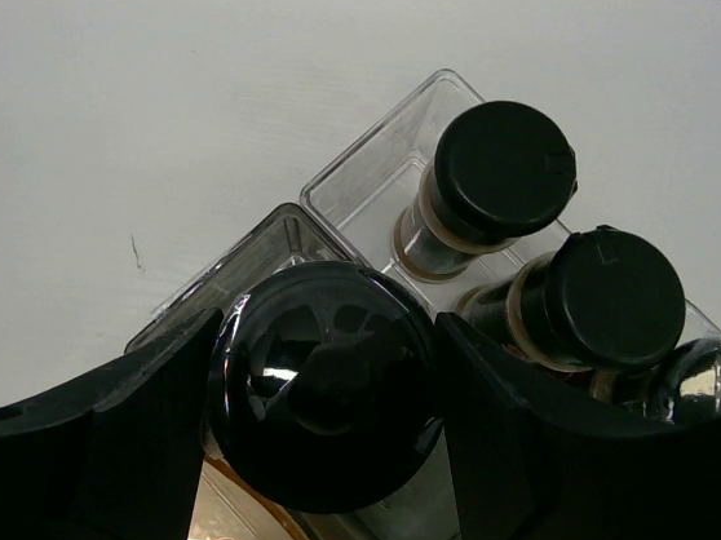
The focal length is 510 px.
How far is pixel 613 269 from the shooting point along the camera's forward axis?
0.141m

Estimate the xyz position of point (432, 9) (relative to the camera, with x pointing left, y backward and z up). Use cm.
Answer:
(-3.9, -27.3, 14.2)

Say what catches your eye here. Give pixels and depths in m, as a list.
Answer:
- slim black-capped jars (503, 173): 0.141 m
- rounder black-capped jar (322, 380): 0.114 m
- tray (328, 186): 0.186 m

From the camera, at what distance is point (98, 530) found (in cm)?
7.6

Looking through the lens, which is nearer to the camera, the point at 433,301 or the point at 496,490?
the point at 496,490

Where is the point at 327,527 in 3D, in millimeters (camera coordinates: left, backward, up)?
(13, -198, -101)

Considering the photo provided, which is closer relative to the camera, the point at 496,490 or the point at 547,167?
the point at 496,490

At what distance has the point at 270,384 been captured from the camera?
0.376 feet

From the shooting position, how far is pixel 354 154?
18.4 centimetres

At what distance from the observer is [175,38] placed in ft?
0.851

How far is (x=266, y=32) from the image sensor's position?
26.4 cm

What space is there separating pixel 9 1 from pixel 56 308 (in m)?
0.165

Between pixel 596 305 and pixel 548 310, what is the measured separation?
1.2cm

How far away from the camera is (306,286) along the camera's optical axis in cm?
12.3

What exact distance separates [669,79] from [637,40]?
0.028 m

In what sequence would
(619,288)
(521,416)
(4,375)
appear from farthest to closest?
1. (4,375)
2. (619,288)
3. (521,416)

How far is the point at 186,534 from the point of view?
116 mm

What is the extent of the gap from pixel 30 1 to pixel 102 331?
17.9 cm
